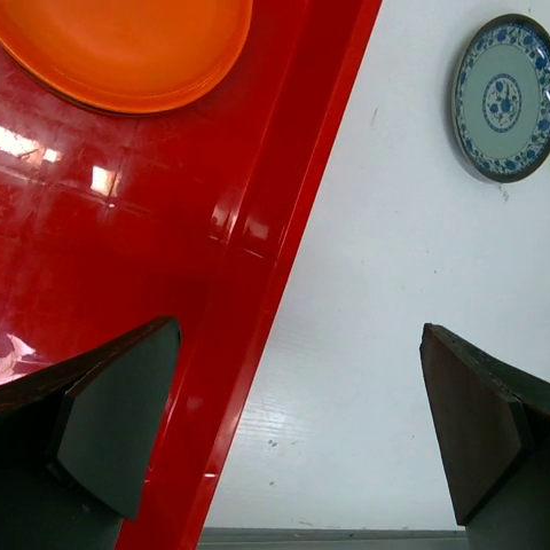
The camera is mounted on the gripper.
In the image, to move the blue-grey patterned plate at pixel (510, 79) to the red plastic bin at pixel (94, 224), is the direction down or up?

Down.

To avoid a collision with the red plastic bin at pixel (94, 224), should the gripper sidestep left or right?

Right.

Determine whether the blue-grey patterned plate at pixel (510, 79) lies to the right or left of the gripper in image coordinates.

Right.

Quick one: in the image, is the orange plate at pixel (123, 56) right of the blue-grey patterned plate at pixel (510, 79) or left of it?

Left.

